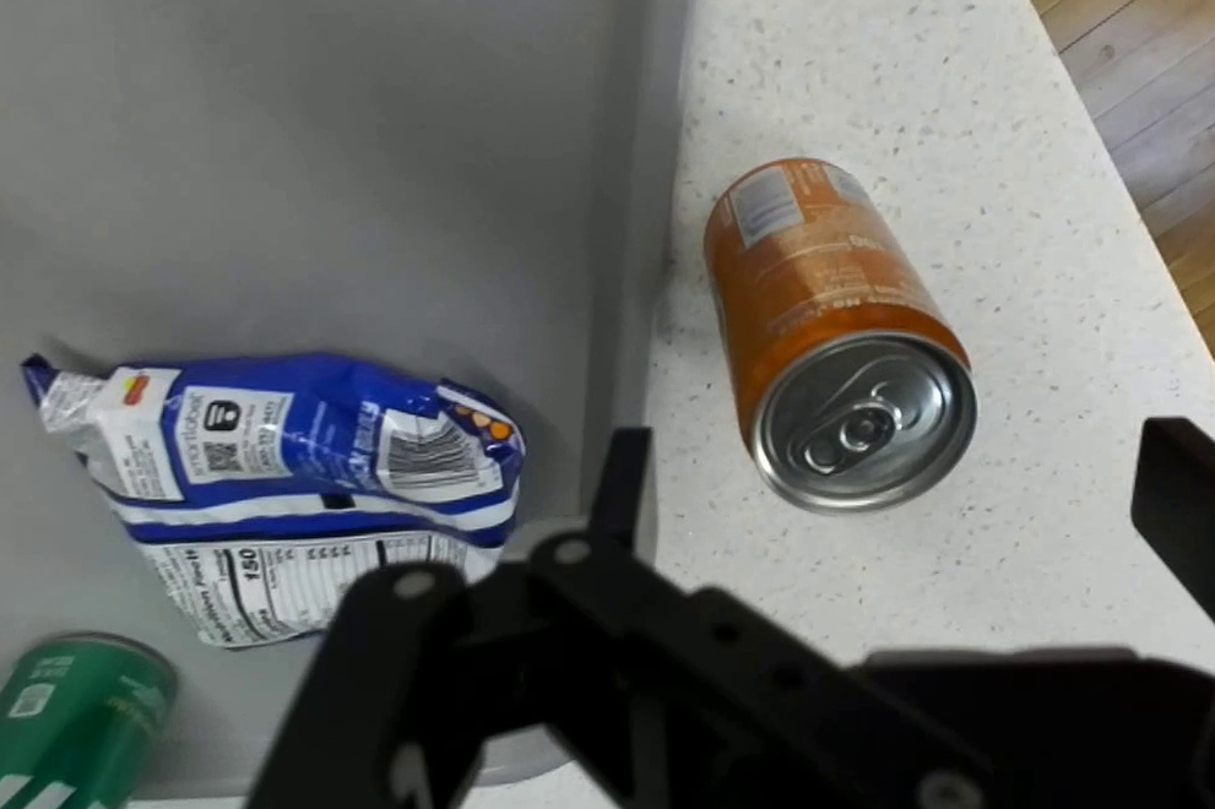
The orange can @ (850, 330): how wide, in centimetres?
5.1 cm.
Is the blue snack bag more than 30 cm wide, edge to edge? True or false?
False.
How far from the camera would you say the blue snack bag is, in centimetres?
26.3 cm.
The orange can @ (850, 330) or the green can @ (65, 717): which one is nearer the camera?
The orange can.
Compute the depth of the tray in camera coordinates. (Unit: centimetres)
25.6 cm.
